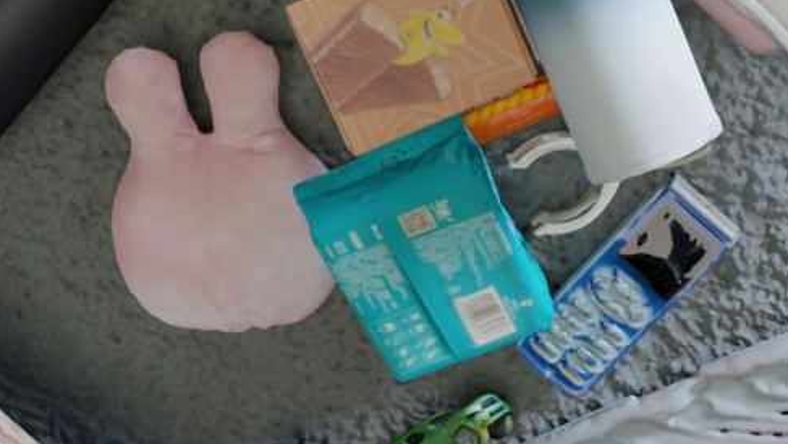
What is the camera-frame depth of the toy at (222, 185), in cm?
76.0
